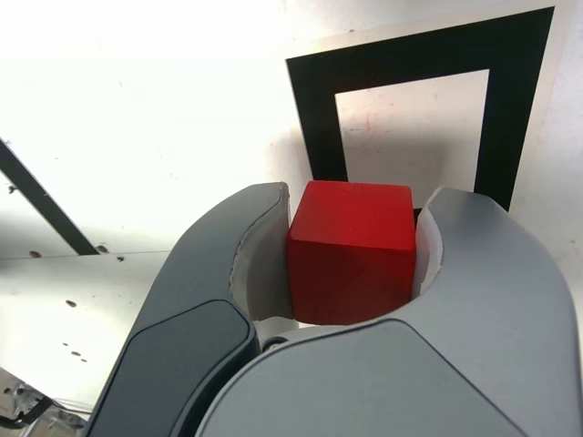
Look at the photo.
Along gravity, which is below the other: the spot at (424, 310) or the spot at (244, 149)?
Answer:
the spot at (244, 149)
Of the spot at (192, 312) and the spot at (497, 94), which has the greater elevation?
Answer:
the spot at (192, 312)
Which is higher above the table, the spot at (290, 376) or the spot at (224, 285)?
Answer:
the spot at (290, 376)
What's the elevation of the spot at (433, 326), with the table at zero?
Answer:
about 117 mm
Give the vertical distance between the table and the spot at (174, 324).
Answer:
about 118 mm
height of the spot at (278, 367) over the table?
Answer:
about 127 mm
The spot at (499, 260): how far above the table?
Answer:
about 98 mm
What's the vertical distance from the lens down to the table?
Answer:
about 152 mm
